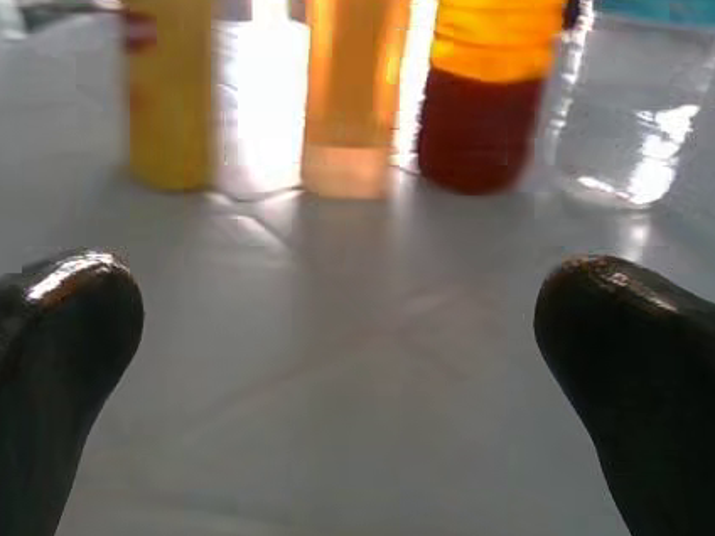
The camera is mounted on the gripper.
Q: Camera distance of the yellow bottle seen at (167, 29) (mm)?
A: around 302 mm
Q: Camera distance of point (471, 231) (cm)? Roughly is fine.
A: around 32 cm
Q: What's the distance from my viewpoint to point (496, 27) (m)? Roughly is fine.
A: around 0.33 m
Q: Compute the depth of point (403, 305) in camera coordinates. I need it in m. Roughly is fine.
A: around 0.26 m
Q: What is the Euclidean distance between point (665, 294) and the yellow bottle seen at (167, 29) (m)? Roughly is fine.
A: around 0.27 m
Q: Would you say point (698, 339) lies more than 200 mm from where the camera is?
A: no
